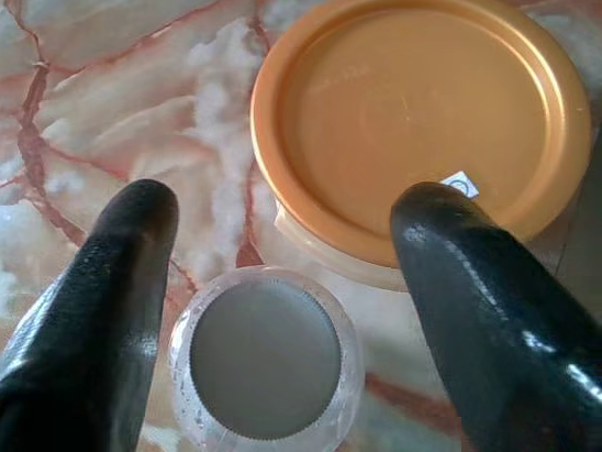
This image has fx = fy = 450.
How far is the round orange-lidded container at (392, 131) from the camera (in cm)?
17.2
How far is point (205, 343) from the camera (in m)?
0.089
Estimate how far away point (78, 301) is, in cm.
6.3
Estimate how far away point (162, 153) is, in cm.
25.0
